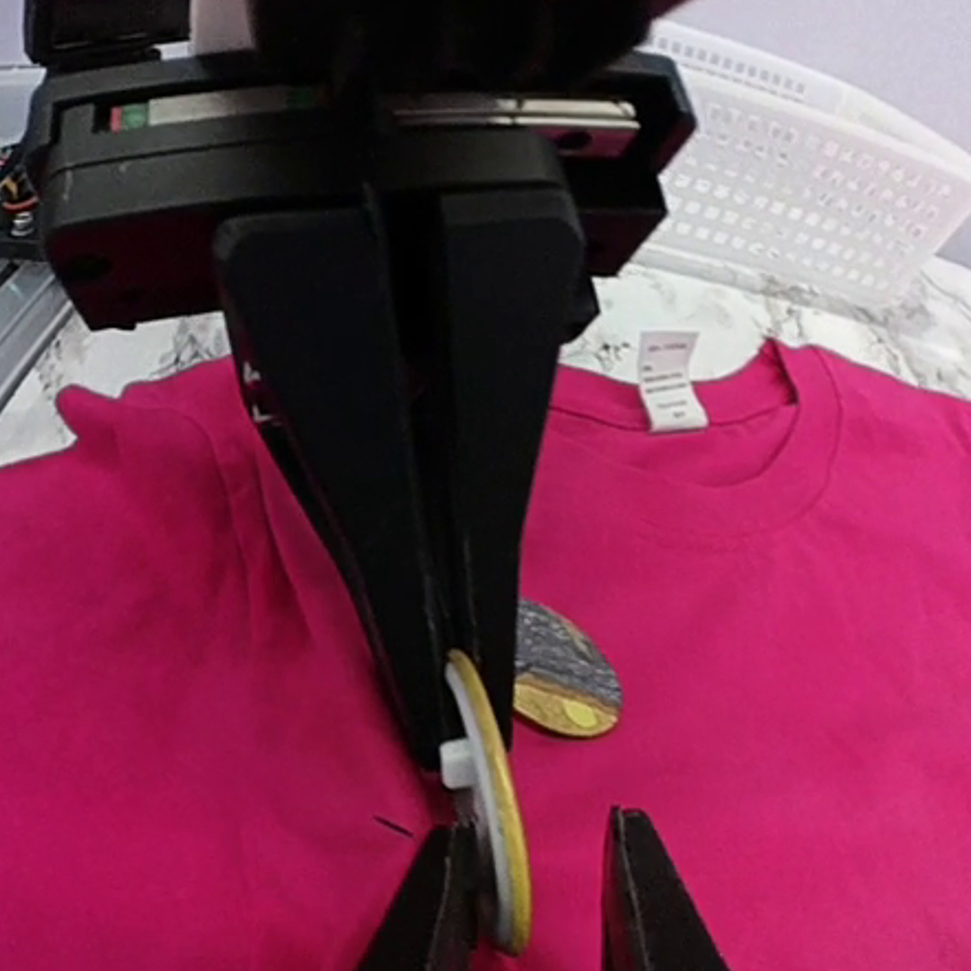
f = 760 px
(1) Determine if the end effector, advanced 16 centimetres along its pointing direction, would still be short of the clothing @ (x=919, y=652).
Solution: no
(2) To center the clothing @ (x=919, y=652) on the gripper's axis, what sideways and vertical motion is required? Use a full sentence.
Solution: The sideways and vertical offset from the gripper's axis to the clothing @ (x=919, y=652) is 13.2 centimetres right and 6.1 centimetres down.
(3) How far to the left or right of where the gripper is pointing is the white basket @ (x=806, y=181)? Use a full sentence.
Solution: The off-center distance of the white basket @ (x=806, y=181) from the gripper centerline is 14.5 centimetres right.
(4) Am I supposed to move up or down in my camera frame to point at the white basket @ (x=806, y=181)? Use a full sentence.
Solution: To be aimed dead at the white basket @ (x=806, y=181), I should move in my camera view up.
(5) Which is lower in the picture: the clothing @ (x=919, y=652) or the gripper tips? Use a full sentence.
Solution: The gripper tips are lower in the picture.
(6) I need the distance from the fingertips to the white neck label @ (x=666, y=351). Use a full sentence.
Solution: Right now, the white neck label @ (x=666, y=351) is 25.1 centimetres from the gripper tips.
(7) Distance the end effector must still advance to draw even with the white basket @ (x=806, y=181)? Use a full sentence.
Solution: To be level with the white basket @ (x=806, y=181), the gripper must still advance 30.3 centimetres.
